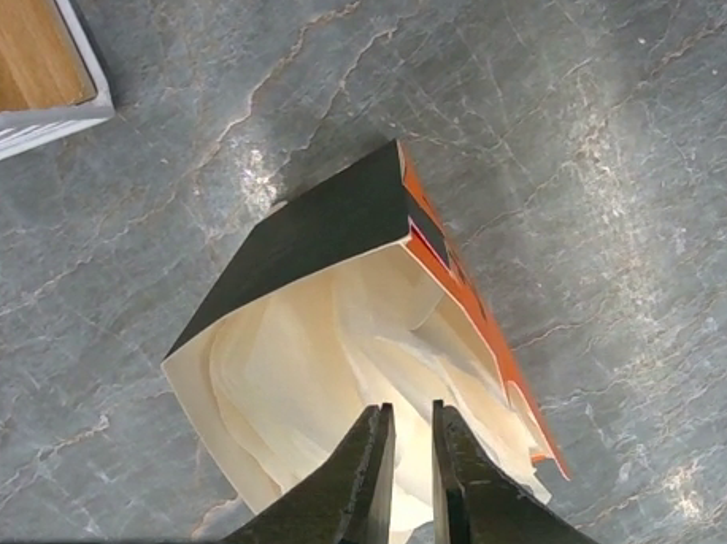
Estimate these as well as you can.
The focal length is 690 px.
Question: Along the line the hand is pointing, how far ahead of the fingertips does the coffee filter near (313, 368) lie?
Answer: 1.3 centimeters.

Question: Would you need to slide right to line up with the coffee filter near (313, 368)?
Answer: No.

